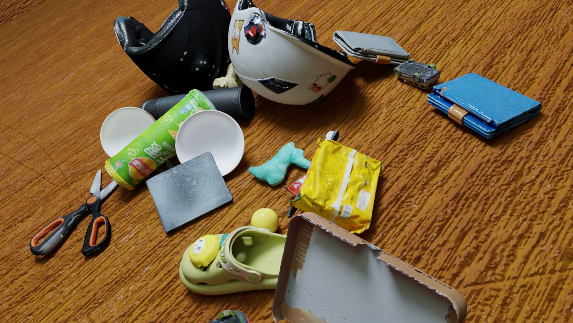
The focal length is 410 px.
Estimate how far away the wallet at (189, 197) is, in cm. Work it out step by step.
Edges: (156, 209), (222, 177)
Real size parallel to the image plane ≈ 12.1 cm
Apparent size = √((222 − 156)² + (209 − 177)²) = 73 px
Distance = focal length × real size ÷ apparent size = 410 × 12.1 ÷ 73 = 68.0 cm
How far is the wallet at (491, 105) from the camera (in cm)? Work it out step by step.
Edges: (428, 95), (541, 106)
Real size parallel to the image plane ≈ 17.8 cm
Apparent size = √((541 − 428)² + (106 − 95)²) = 114 px
Distance = focal length × real size ÷ apparent size = 410 × 17.8 ÷ 114 = 64.0 cm
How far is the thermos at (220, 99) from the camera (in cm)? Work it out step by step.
Edges: (142, 103), (255, 102)
Real size parallel to the image plane ≈ 23.6 cm
Apparent size = √((255 − 142)² + (103 − 102)²) = 113 px
Distance = focal length × real size ÷ apparent size = 410 × 23.6 ÷ 113 = 85.6 cm
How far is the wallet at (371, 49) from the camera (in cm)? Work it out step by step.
Edges: (335, 43), (408, 54)
Real size parallel to the image plane ≈ 14.5 cm
Apparent size = √((408 − 335)² + (54 − 43)²) = 74 px
Distance = focal length × real size ÷ apparent size = 410 × 14.5 ÷ 74 = 80.3 cm
